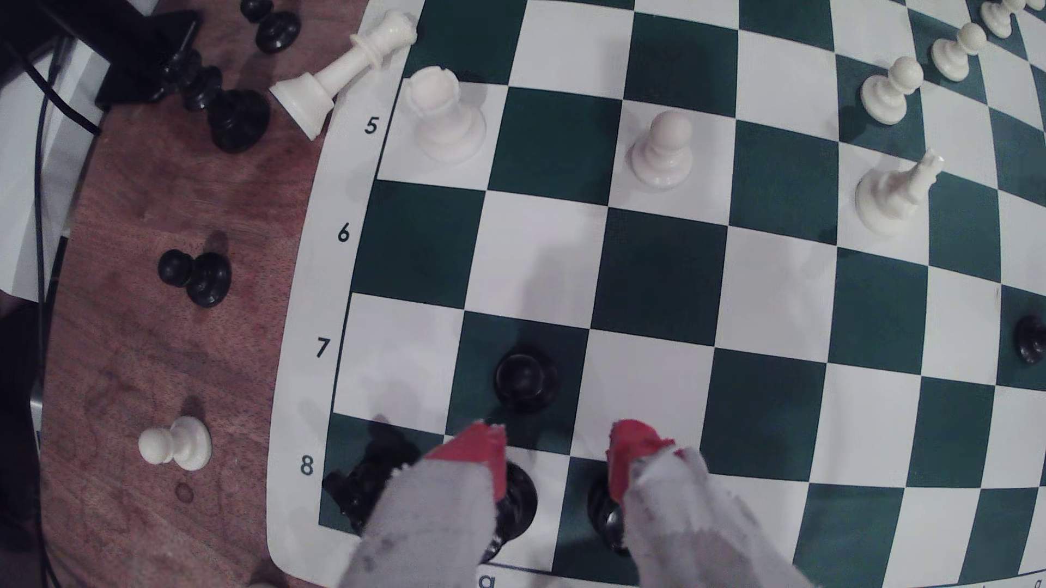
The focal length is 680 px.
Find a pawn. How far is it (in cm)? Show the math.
Location: (525, 378)
Edges: (498, 363), (554, 397)
Size in pixels = √((554 - 498)² + (397 - 363)²) = 66 px
Real size ≈ 1.8 cm
Distance from the camera = focal length · real size / size in pixels = 680 · 1.8 / 66 = 18.5 cm
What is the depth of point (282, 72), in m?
0.206
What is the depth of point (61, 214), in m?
0.216
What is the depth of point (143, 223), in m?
0.203
